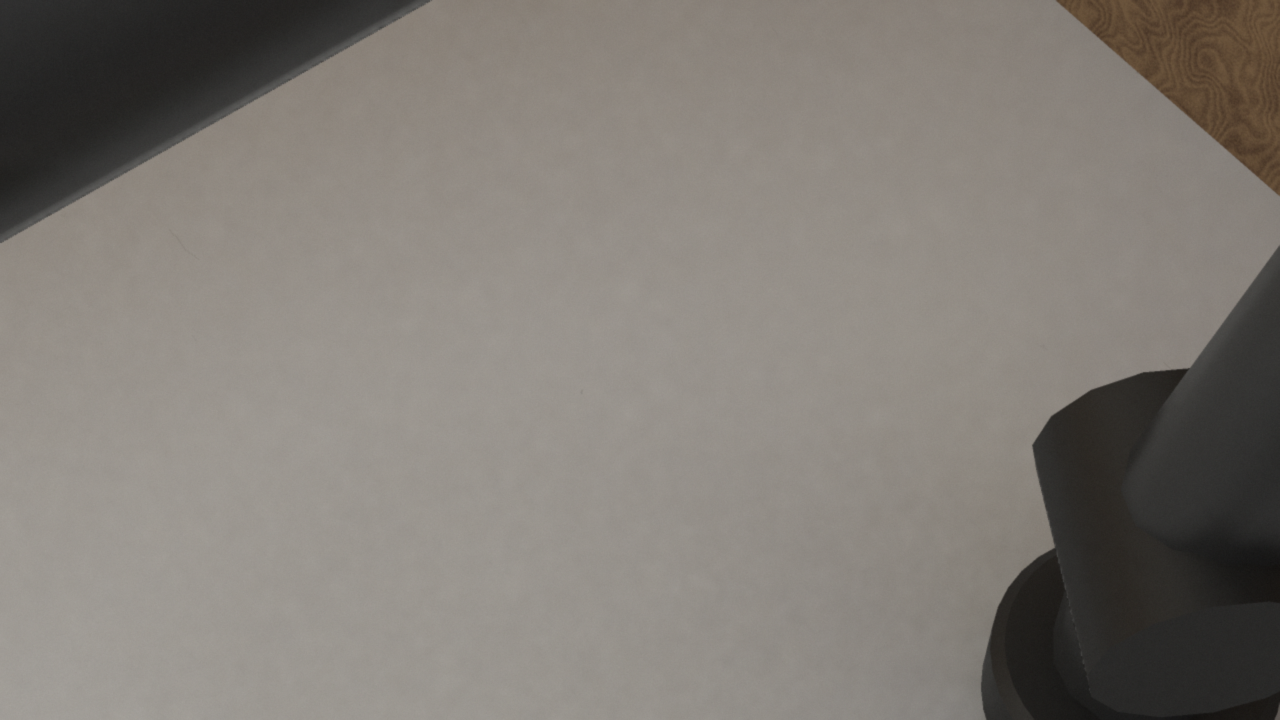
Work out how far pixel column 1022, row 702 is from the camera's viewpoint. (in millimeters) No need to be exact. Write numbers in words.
Six hundred four millimetres.

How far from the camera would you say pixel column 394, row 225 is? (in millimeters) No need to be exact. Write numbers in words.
Seven hundred sixty-three millimetres.

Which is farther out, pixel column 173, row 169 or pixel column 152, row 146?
Pixel column 173, row 169.

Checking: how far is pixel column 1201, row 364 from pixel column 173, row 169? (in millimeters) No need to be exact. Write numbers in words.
Four hundred thirty-eight millimetres.

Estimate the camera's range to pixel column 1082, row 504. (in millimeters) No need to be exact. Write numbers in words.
Five hundred forty-five millimetres.

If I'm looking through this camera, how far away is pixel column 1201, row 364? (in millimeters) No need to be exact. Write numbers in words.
Five hundred millimetres.

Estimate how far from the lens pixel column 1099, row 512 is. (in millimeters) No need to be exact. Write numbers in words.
Five hundred thirty-nine millimetres.

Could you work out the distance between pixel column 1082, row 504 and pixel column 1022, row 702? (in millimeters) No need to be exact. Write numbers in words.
Eighty-seven millimetres.

